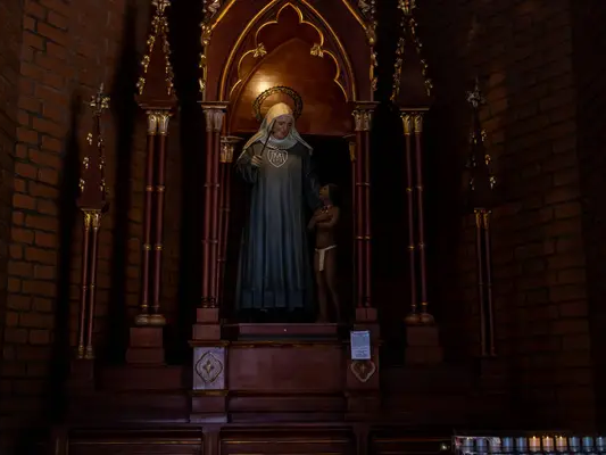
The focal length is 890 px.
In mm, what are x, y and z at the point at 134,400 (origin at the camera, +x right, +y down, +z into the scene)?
(-839, 865, 4473)

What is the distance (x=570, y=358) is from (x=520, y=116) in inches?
55.6

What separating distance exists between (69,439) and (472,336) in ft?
7.63

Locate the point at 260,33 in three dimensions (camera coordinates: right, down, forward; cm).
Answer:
(-24, -112, 516)

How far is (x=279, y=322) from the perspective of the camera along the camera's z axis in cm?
487

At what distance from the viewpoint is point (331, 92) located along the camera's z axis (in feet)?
17.5

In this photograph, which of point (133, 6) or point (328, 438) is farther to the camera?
point (133, 6)

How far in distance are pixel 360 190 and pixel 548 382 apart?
1.43 metres

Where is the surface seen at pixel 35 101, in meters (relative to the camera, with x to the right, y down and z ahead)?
(-1.44, -0.68, 4.82)

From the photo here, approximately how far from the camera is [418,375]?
4547 millimetres

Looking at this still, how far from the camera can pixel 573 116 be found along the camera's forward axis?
4.79 m

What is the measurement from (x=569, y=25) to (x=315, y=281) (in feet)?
6.54

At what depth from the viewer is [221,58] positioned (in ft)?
16.3

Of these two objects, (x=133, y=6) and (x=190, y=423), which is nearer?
(x=190, y=423)

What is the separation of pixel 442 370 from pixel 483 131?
1410mm

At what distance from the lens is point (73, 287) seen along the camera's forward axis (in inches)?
195

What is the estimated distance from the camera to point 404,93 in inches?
195

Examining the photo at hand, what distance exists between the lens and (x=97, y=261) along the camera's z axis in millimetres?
4863

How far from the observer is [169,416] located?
4466 mm

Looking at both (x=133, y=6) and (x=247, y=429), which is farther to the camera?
(x=133, y=6)

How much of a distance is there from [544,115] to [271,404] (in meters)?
2.18
